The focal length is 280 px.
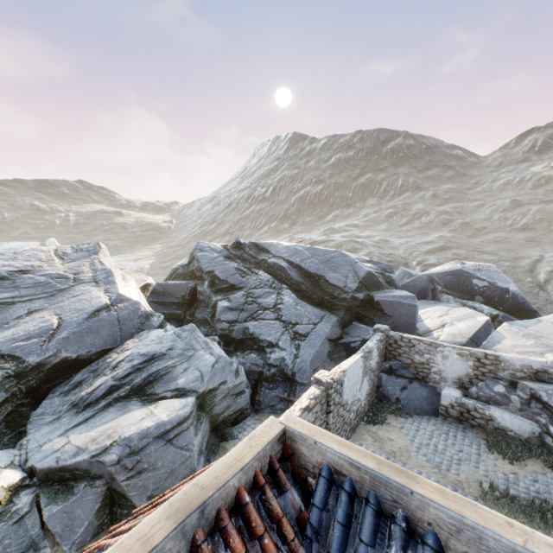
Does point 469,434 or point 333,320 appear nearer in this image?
point 469,434

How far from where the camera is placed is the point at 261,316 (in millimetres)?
14195

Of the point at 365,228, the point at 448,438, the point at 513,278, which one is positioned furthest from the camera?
the point at 365,228

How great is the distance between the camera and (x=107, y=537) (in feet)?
11.5

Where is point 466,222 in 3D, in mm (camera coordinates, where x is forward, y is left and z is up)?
(51125, -35069, 9985)

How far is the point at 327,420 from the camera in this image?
344 inches

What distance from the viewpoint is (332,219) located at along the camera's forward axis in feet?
248

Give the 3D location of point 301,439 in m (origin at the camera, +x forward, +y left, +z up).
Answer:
(2.36, -0.22, -1.39)

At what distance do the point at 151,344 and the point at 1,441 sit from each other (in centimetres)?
518

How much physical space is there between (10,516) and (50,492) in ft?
2.55

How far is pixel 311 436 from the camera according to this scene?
7.63 feet

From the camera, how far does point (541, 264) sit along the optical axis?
116ft

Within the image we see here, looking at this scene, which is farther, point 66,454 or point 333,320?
point 333,320

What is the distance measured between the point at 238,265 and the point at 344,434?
35.6ft

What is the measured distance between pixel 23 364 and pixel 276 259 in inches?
499

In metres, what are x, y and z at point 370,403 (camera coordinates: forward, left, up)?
(12.38, -4.20, -5.67)

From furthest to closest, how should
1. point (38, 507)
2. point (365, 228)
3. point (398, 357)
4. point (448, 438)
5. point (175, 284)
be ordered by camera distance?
point (365, 228) → point (175, 284) → point (398, 357) → point (448, 438) → point (38, 507)

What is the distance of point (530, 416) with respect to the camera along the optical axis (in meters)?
10.2

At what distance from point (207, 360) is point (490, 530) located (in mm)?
10240

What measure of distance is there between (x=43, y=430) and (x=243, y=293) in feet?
31.6

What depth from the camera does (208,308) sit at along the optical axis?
16.4 meters

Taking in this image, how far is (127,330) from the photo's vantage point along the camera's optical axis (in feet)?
41.8

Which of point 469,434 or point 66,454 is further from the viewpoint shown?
point 469,434
